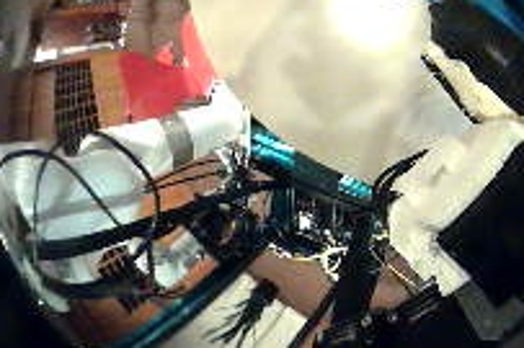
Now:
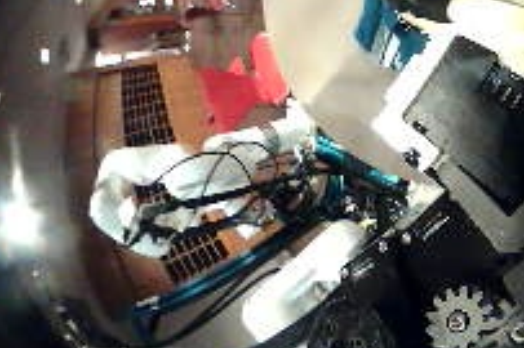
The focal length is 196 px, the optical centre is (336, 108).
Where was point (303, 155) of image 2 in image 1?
[233, 163]
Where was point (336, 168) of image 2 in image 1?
[284, 180]
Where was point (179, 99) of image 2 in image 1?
[107, 99]
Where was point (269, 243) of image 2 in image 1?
[203, 290]
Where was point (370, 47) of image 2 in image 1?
out of view
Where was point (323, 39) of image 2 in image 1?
out of view
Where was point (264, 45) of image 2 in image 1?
[194, 23]
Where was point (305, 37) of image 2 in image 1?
out of view
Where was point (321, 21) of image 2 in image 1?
out of view
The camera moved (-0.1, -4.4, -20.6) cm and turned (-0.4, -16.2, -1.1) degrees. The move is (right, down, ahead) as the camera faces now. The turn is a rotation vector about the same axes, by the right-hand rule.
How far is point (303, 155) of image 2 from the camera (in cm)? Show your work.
Match in image 1: (233, 163)
Lens distortion: too large to triangulate
Depth by eye ~ 66.4 cm
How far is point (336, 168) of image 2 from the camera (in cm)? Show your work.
Match in image 1: (284, 180)
Lens distortion: small
Corrected for the turn = (284, 180) rotated by (0.4, 16.2, 1.1) degrees = (339, 176)
Disparity in y = 176 - 168 = 8 px, too small to triangulate
Depth by eye ~ 62.0 cm
